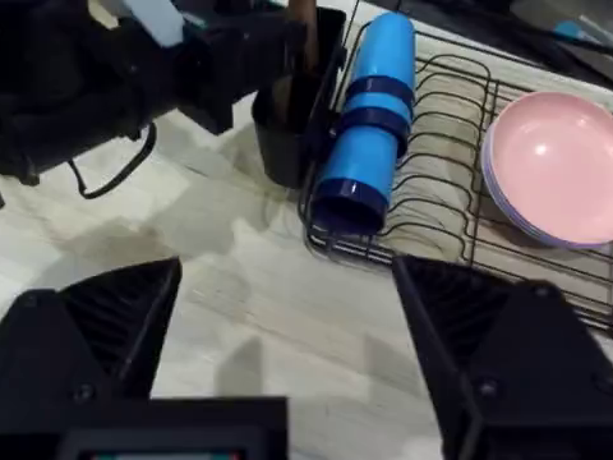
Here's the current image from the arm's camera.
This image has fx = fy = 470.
From the viewpoint of this photo, the table near (212, 294) is four hundred seventy-six millimetres away.
From the viewpoint of this photo, the spot at (305, 335) is four hundred seventy-five millimetres away.
From the viewpoint of this photo, the rack near (466, 222) is five hundred thirty-three millimetres away.
From the viewpoint of this photo, the spot at (239, 293) is four hundred eighty millimetres away.
From the viewpoint of this photo, the pink plate near (568, 168) is five hundred thirty-five millimetres away.
From the viewpoint of this photo, the blue bottle near (367, 116) is four hundred sixty-one millimetres away.
Measured in 3D, the distance from the spot at (203, 168) to the rack near (466, 222) is three hundred one millimetres.
